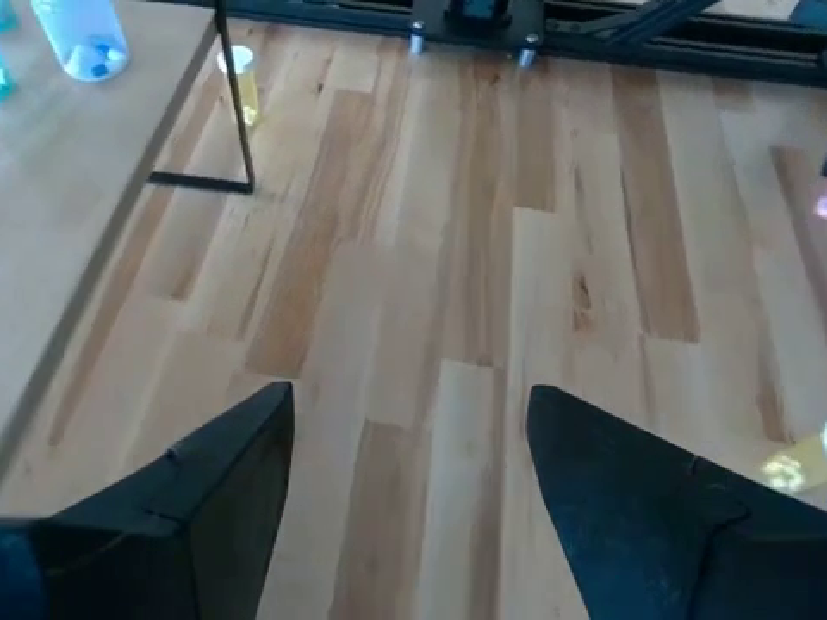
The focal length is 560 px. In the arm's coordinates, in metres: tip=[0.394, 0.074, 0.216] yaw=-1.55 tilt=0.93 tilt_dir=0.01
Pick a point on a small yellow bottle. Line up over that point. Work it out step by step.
Small yellow bottle: pixel (247, 57)
Going straight down, the gripper lands at: (384, 581)
Offset right in the image ≈ -0.106 m
Offset up in the image ≈ 0.360 m
Image right, in the arm's axes = (cos(yaw), sin(yaw)) = (cos(-1.55), sin(-1.55)) = (0.021, -1.000)
Image up, in the arm's axes = (-sin(yaw), cos(yaw)) = (1.000, 0.021)
Move = offset right · image right + offset up · image up = -0.106 · (0.021, -1.000) + 0.360 · (1.000, 0.021) = (0.358, 0.114) m
Goal = tip + move = (0.394, 0.074) + (0.358, 0.114) = (0.752, 0.188) m
Distance to move = √(0.358² + 0.114²) = 0.376 m
Lined up before the move (within 0.02 m)? 0.376 ≥ 0.02, so no
